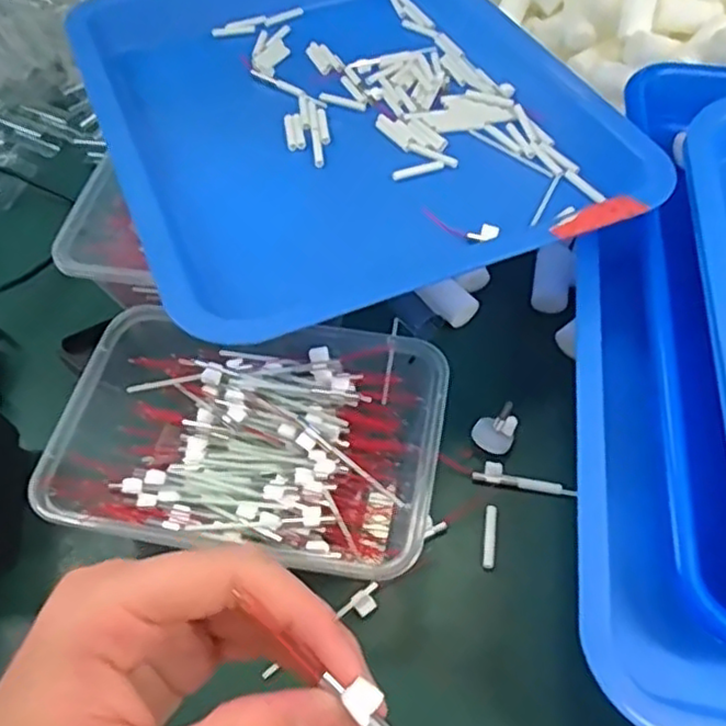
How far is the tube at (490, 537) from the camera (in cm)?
33.8
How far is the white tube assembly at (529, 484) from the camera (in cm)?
35.2
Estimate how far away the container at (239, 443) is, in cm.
33.5
